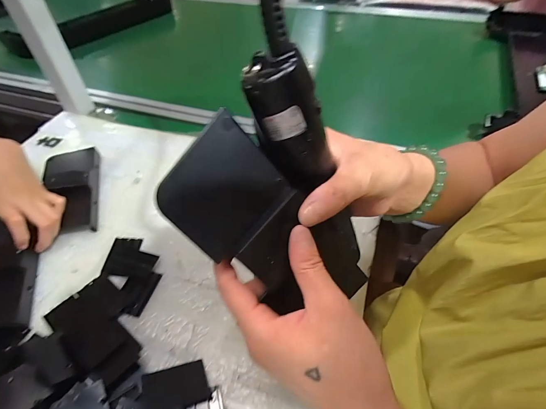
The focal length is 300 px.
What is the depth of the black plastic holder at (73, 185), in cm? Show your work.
Edges: (71, 152), (71, 232)
Real size ≈ 11.3 cm
Size in pixels = 232 - 152 = 80 px
Depth = focal length · real size / size in pixels = 300 · 11.3 / 80 = 42.4 cm
